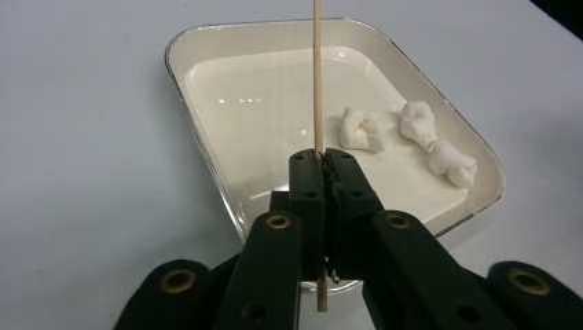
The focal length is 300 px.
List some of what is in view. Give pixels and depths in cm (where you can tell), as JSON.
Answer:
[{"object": "white rectangular tray", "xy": [206, 88], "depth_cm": 16.0}, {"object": "thin wooden skewer", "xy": [316, 83]}]

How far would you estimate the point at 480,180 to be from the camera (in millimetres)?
165

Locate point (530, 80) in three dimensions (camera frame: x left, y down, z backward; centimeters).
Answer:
(-22.0, -7.7, -27.1)

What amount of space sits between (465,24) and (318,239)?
32.8cm

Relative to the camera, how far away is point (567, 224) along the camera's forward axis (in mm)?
179

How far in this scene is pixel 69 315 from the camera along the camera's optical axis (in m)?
0.095

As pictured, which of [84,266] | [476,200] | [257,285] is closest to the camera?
[257,285]

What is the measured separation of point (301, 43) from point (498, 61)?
0.669 feet

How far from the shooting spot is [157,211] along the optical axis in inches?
4.73

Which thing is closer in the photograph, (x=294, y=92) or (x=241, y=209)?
(x=241, y=209)

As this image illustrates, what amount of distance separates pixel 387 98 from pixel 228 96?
0.103 metres

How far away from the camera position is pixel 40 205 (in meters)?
0.110

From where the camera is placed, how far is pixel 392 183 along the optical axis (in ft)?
0.515

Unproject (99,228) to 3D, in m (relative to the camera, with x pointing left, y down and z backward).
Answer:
(0.072, 0.024, -0.111)

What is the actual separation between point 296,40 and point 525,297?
0.179 m

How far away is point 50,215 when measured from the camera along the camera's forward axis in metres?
0.109

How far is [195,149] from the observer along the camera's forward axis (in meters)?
0.140

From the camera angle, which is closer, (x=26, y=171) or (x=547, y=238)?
(x=26, y=171)
